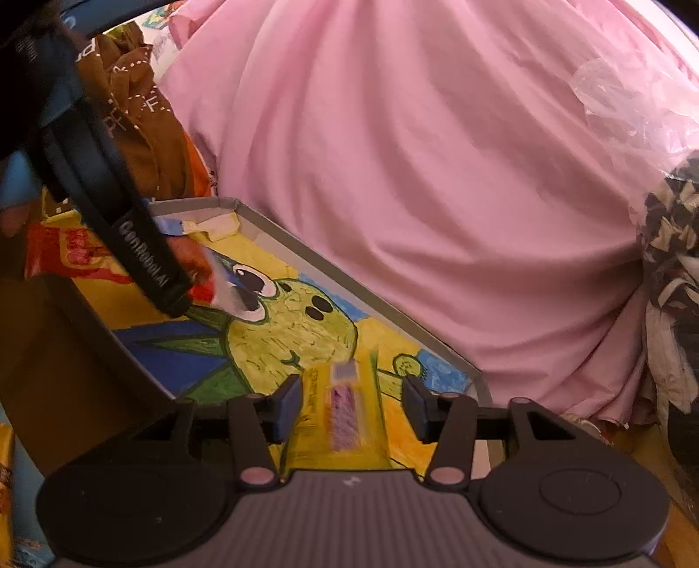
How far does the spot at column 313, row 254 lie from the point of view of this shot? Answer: That's 35.2 cm.
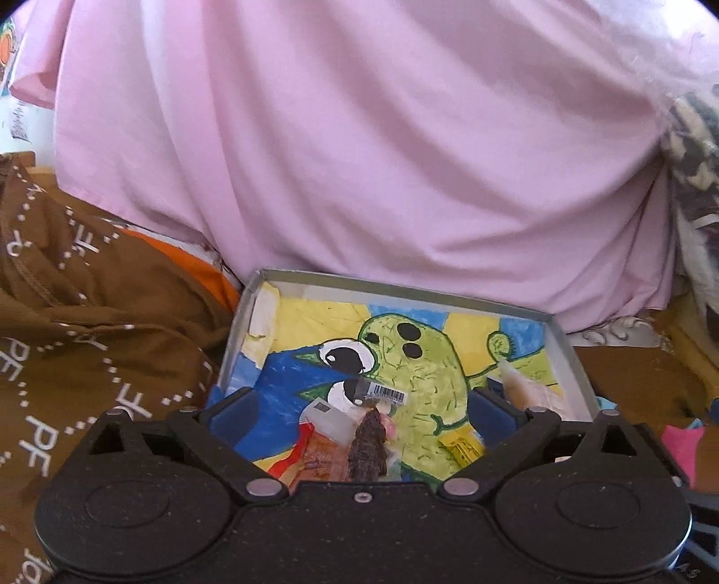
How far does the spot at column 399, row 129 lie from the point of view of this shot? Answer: That's 27.8 cm.
